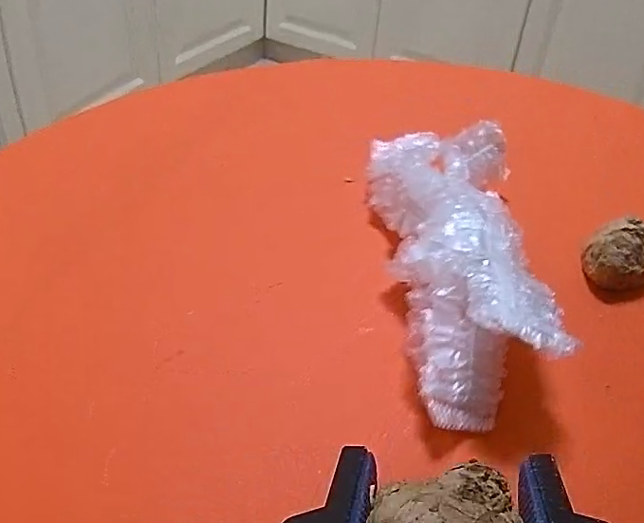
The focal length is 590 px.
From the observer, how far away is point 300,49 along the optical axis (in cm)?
172.7

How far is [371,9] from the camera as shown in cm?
151.9

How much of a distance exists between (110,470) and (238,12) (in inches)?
66.53

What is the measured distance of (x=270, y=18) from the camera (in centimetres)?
171.9

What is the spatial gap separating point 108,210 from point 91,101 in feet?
4.167

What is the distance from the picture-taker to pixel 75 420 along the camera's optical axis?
0.597 ft

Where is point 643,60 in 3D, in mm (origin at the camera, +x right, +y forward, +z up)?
(681, 1171, 463)

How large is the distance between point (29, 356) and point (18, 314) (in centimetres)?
2.2

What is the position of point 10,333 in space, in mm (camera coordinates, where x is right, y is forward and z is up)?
(-117, 207, -23)

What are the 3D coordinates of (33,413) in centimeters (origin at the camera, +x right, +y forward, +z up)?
(-9.7, 18.3, -4.6)

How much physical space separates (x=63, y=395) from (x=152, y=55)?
1455 millimetres

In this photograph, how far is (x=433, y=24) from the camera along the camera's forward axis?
144.1cm

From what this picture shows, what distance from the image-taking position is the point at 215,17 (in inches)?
62.90

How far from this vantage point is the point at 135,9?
53.45 inches

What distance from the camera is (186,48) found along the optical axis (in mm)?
1570

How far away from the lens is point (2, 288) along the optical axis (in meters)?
0.223
